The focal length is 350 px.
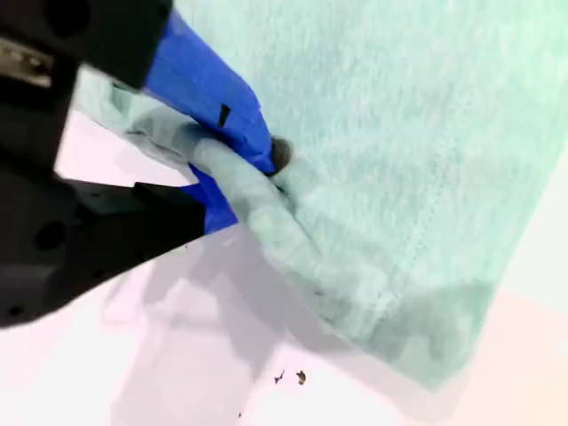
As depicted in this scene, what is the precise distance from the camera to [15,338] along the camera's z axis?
0.18m
